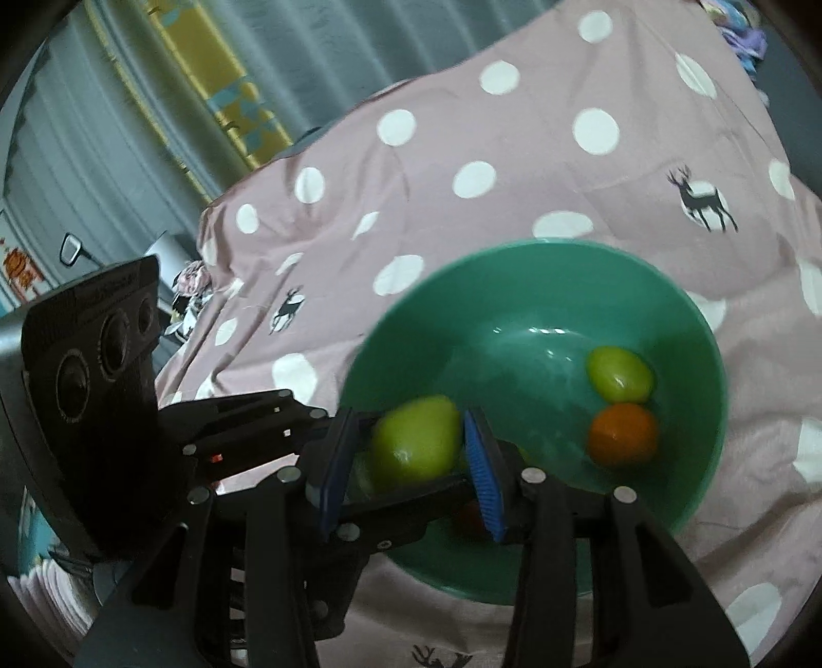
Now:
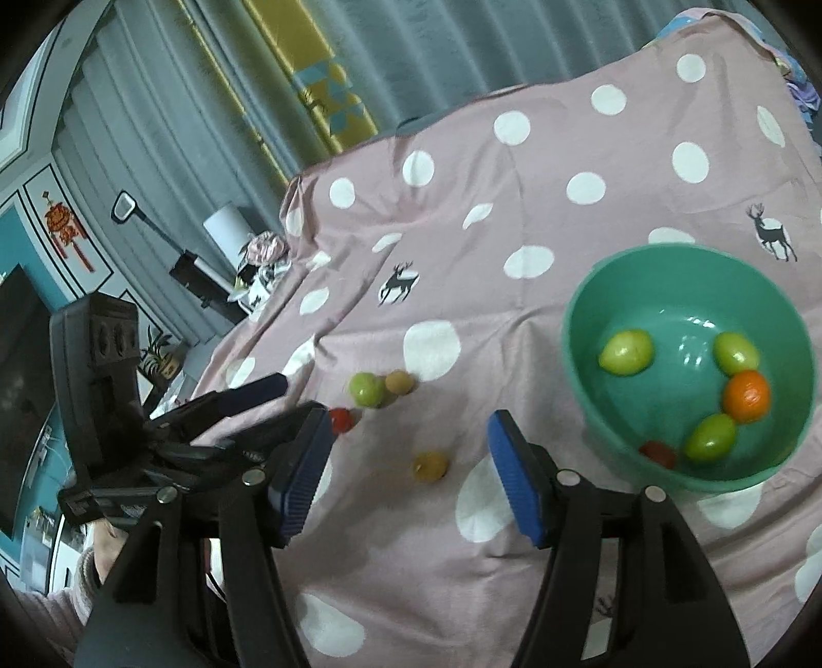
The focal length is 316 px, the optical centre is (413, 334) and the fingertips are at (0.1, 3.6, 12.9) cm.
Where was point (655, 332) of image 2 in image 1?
[514, 351]
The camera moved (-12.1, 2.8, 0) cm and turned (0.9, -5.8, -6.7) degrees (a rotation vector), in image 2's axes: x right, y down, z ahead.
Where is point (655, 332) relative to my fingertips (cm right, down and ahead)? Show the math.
In image 1: (514, 351)
Lens distortion: too large to triangulate
Depth by eye ≈ 22.2 cm
Right of the camera ≈ 21.8 cm
Down from the camera ≈ -0.2 cm
Offset = (right, down, depth) - fingertips = (21.8, -0.2, 22.2) - (0.1, 3.6, 12.9) = (21.7, -3.8, 9.3) cm
Would the fingertips close on that exact spot? no
